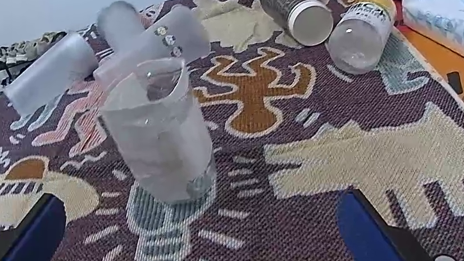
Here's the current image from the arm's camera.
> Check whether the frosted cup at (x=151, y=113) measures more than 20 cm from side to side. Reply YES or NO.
NO
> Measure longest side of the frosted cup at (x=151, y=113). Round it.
11 cm
